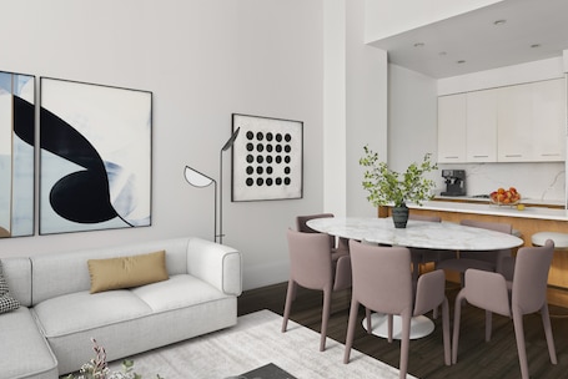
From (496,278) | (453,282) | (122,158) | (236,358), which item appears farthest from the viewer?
(453,282)

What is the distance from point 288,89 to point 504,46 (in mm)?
2831

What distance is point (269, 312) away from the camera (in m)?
3.62

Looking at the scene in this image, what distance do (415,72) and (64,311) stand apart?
215 inches

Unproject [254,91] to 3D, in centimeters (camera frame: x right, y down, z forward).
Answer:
(-30, -104, 425)

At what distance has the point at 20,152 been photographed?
3.09m

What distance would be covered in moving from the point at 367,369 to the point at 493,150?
4.51 meters

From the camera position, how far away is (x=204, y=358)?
2780mm

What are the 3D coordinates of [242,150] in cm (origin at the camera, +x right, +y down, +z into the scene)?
(-41, -41, 420)

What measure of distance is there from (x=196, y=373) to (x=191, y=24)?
117 inches

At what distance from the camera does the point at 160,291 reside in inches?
120

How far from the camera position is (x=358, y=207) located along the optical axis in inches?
187

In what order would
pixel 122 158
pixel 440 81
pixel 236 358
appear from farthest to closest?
pixel 440 81 > pixel 122 158 > pixel 236 358

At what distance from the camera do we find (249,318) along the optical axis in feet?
11.4

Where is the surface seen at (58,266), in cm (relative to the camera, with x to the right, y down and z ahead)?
(-155, 52, 302)

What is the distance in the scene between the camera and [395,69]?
5.74 metres

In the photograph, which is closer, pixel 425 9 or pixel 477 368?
pixel 477 368

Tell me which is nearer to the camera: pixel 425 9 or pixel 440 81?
pixel 425 9

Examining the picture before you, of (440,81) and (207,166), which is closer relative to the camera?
(207,166)

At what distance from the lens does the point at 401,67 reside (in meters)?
5.82

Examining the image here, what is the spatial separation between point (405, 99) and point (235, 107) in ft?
9.80

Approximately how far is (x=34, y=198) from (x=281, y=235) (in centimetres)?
231

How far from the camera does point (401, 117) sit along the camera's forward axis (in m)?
5.85
